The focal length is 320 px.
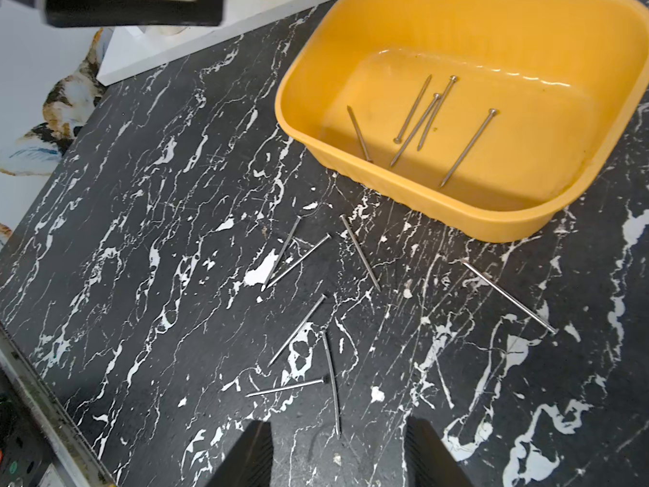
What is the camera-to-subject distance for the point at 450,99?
0.960 ft

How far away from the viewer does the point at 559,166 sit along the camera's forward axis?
235mm

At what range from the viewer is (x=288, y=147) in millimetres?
360

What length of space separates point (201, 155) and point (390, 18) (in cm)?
25.9

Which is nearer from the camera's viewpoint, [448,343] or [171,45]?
[448,343]

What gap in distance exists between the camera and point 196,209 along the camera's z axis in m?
0.385

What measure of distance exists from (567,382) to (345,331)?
5.96 inches

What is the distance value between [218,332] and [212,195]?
150 mm

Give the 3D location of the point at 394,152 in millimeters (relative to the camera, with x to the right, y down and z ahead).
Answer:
(65, -78, 297)

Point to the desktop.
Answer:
(141, 259)

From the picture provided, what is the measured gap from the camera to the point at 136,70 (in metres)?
0.549

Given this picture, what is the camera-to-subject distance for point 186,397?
0.301m

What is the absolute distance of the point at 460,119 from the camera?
28.2 cm

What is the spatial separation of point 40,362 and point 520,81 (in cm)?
58.2

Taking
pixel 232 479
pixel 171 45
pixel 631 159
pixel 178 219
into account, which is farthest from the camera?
pixel 171 45

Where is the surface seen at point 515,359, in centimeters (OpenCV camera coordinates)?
(12.7, 7.2, 20.8)

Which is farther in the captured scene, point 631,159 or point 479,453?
point 631,159

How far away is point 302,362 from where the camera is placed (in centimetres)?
26.8
